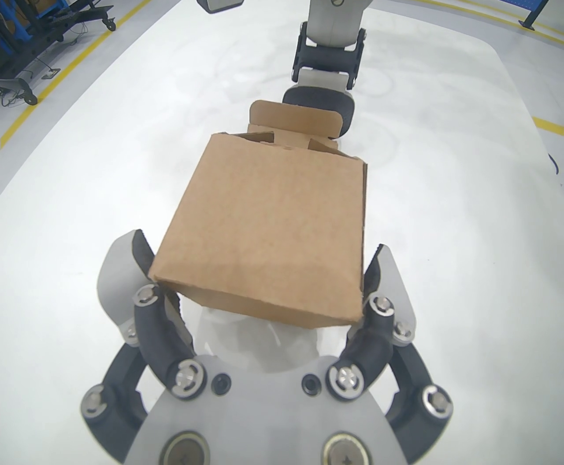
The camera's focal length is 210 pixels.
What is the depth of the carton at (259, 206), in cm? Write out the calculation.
Real span ≈ 7.9 cm
Edges: (185, 191), (363, 229)
Span in pixels = √((363 - 185)² + (229 - 191)²) = 182 px
Distance from the camera = focal length · real span / span in pixels = 210 · 7.9 / 182 = 9.1 cm
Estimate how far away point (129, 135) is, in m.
0.220
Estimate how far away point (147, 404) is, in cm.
12.6
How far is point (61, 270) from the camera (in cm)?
16.0
